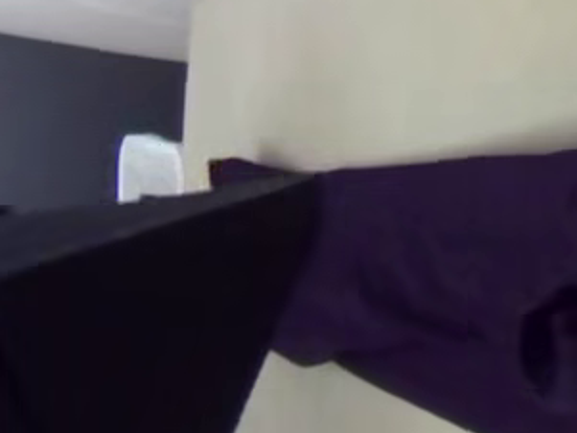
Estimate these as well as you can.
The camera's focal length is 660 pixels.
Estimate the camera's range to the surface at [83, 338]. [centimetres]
6.7 centimetres

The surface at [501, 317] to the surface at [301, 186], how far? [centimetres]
26.6 centimetres

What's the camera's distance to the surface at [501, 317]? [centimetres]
33.9 centimetres

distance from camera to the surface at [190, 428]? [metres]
0.085 metres

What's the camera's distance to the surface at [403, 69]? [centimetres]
41.4 centimetres

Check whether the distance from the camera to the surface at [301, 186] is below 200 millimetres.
yep

